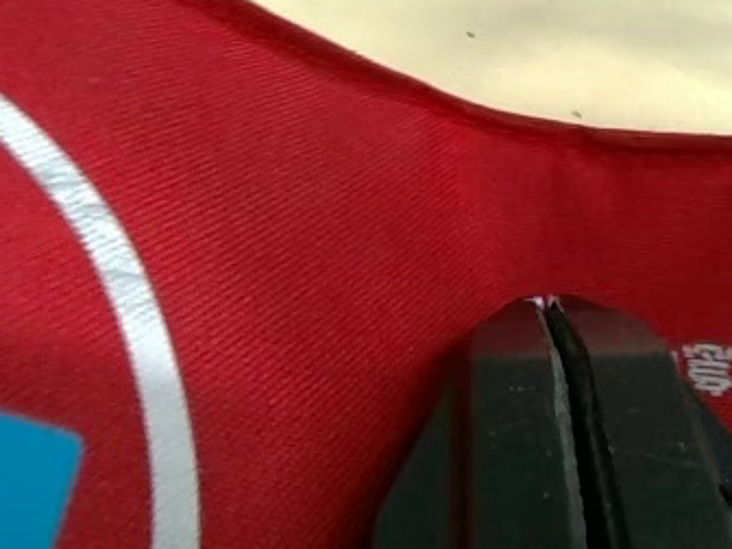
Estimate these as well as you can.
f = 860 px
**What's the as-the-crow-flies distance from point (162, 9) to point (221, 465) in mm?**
Estimated: 55mm.

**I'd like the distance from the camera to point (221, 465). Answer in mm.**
Around 83mm.

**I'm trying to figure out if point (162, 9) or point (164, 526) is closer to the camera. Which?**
It looks like point (164, 526) is nearer.

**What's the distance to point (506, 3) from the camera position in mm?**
Point (506, 3) sits about 240mm away.

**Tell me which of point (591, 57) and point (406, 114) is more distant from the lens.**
Looks like point (591, 57).

